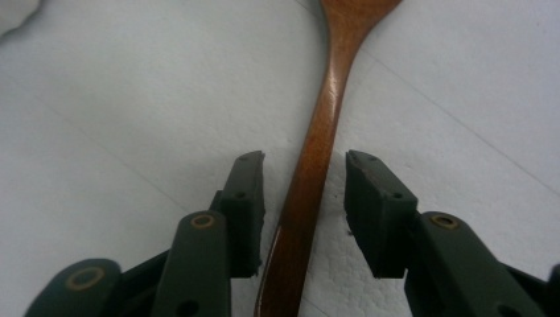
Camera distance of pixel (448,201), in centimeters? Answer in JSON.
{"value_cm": 11.4}
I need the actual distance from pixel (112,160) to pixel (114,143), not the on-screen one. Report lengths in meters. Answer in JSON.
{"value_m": 0.007}
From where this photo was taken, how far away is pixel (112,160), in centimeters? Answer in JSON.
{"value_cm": 11.2}
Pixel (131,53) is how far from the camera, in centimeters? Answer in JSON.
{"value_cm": 11.2}
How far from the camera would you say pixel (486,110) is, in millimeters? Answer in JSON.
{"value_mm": 115}
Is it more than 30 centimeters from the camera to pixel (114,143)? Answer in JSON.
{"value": false}
